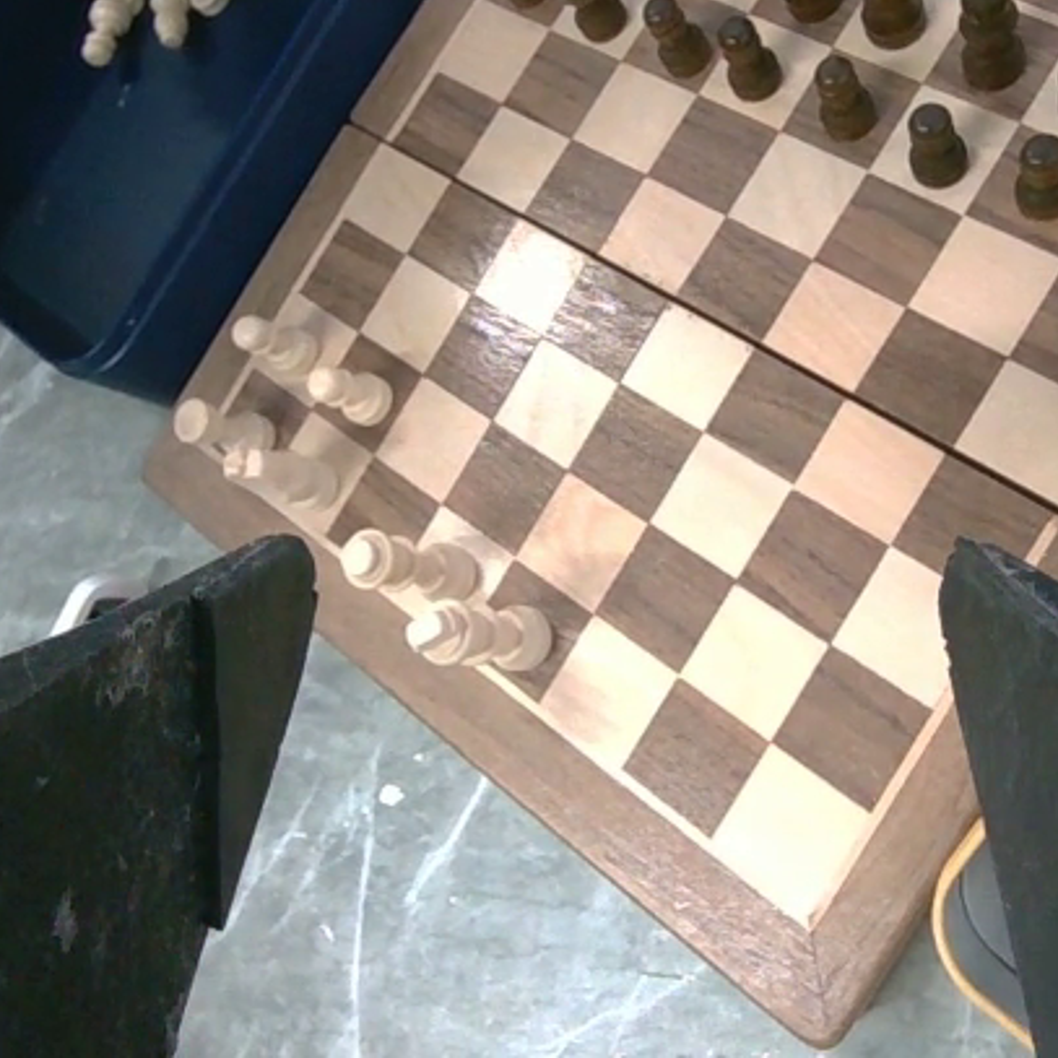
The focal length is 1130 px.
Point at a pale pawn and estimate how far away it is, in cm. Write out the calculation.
Pixel: (352, 393)
Opposite edges: (308, 389), (390, 404)
Apparent size = √((390 - 308)² + (404 - 389)²) = 83 px
Actual size ≈ 2.6 cm
Distance = focal length · actual size / apparent size = 1130 · 2.6 / 83 = 35.4 cm
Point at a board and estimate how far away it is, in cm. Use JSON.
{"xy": [575, 224], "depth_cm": 34.8}
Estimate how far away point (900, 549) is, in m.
0.292
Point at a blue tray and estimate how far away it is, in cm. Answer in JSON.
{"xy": [92, 188], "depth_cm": 46.3}
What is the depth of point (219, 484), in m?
0.376
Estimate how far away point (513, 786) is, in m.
0.316
